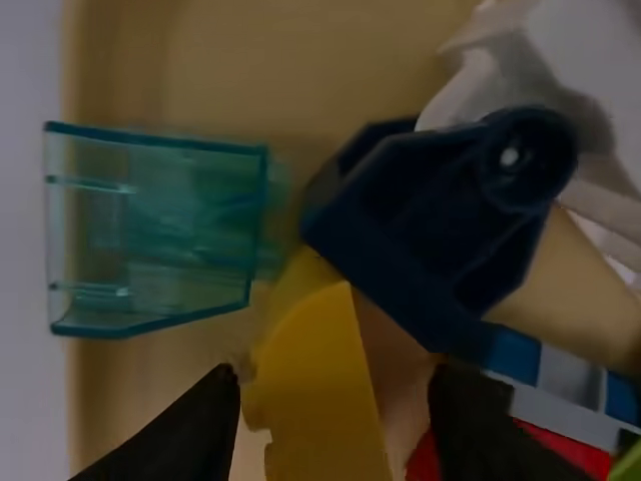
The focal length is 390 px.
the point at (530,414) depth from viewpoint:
8.6 cm.
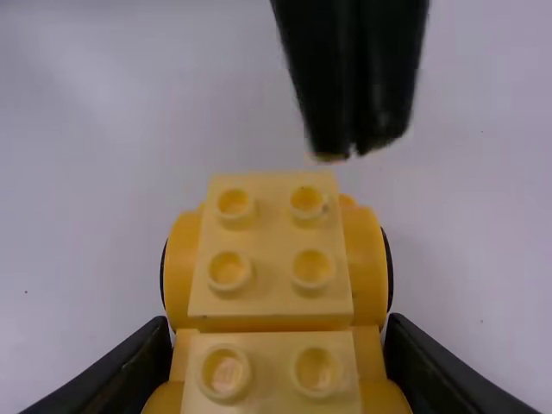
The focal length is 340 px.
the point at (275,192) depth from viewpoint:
8.0 cm.
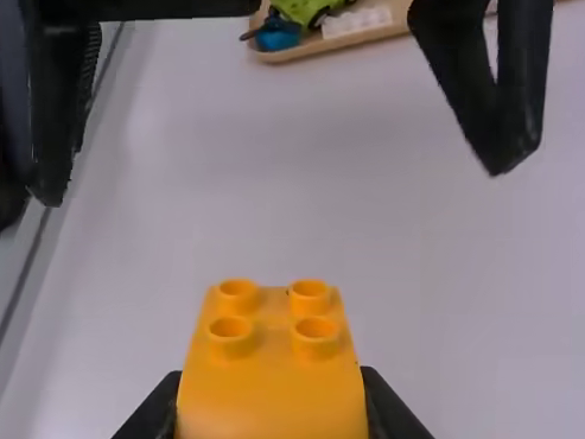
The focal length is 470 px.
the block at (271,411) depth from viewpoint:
7.3 cm.
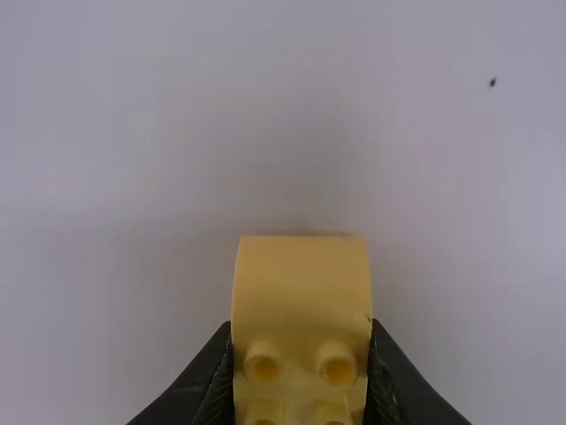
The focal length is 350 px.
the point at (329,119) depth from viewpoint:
9.4 cm.
